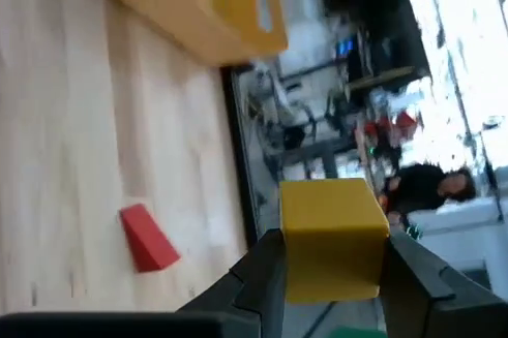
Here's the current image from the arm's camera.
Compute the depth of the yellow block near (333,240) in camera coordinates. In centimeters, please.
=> 9.8 centimeters.
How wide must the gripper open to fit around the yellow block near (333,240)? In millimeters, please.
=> 29 millimeters.
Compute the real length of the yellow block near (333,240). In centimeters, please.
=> 4.1 centimeters.
